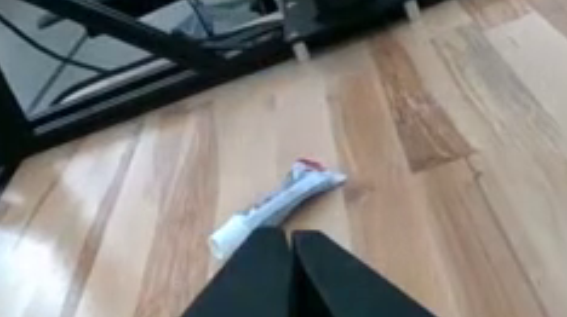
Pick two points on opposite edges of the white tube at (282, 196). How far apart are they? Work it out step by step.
Actual size ≈ 8.8 cm
Endpoints: (209, 243), (325, 169)
Size in the image = √((325 - 209)² + (243 - 169)²) = 138 px
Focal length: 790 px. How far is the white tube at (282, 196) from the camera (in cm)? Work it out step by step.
Distance from the camera = focal length · actual size / size in the image = 790 · 8.8 / 138 = 50.4 cm
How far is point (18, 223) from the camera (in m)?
0.668
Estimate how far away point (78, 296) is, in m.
0.513
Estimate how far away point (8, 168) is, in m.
0.809
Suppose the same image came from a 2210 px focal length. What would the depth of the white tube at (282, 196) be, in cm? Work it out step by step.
Distance from the camera = focal length · actual size / size in the image = 2210 · 8.8 / 138 = 140.9 cm
